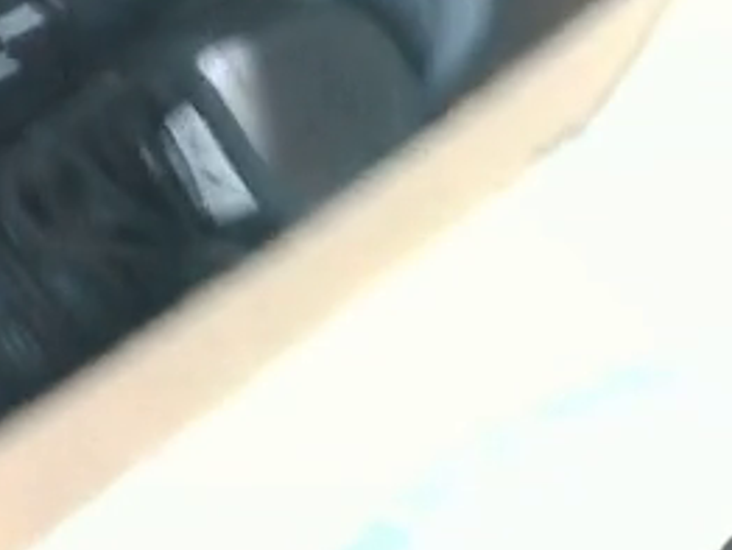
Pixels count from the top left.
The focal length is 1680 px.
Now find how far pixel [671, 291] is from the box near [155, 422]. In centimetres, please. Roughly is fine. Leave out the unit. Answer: 16
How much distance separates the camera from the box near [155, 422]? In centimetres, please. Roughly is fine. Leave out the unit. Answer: 41
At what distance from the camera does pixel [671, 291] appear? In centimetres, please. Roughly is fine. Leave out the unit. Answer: 48
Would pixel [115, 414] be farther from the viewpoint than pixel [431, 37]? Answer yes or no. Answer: no
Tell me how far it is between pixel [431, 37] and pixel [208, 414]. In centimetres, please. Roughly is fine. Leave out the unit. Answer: 12
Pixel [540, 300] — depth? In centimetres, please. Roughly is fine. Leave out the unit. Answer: 48
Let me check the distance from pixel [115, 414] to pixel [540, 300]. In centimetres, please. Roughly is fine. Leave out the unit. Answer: 15
